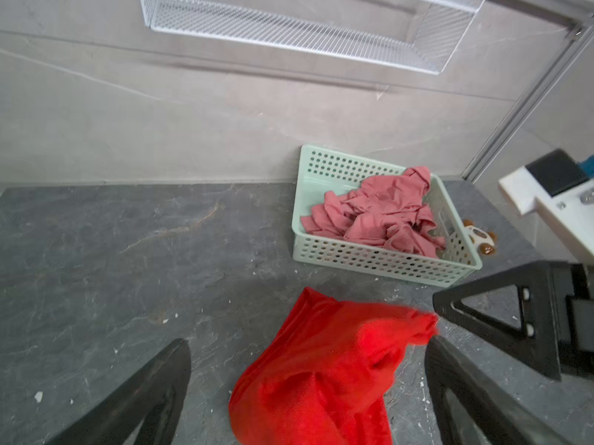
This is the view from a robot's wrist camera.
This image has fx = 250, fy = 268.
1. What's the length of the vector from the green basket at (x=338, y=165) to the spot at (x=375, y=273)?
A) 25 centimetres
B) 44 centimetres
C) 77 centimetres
A) 25 centimetres
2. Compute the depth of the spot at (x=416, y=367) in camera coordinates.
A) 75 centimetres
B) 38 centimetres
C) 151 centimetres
B) 38 centimetres
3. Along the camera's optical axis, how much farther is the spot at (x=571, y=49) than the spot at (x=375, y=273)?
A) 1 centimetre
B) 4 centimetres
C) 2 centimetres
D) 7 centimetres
D) 7 centimetres
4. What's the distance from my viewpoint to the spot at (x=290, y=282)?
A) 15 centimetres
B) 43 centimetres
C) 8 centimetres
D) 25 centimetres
B) 43 centimetres
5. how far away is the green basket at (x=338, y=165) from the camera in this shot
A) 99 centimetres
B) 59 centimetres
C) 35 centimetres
B) 59 centimetres
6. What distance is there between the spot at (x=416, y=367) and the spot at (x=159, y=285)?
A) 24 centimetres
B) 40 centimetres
B) 40 centimetres
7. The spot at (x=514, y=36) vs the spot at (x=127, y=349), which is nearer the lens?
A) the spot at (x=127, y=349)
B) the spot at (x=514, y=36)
A) the spot at (x=127, y=349)
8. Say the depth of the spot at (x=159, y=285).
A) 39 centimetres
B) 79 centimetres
A) 39 centimetres
